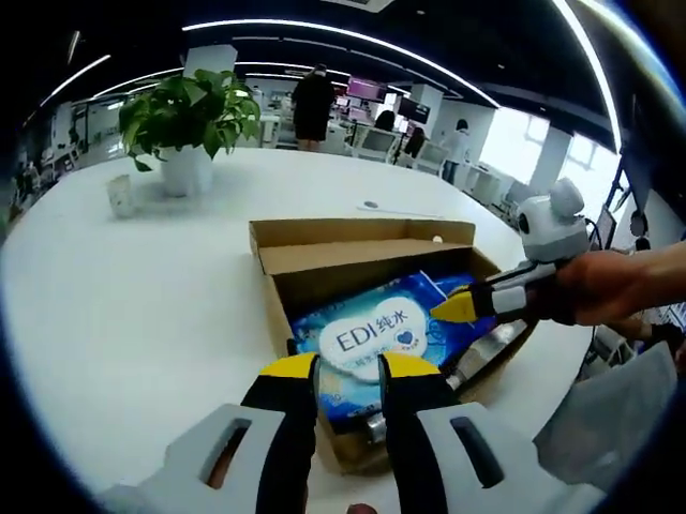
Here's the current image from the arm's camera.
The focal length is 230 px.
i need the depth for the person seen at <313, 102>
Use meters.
2.212 meters
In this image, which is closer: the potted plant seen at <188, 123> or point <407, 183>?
the potted plant seen at <188, 123>
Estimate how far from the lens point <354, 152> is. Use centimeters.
251.2 centimeters
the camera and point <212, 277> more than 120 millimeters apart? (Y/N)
Y
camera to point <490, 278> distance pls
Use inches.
8.4 inches
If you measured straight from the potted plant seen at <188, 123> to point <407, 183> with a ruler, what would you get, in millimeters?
802 millimeters
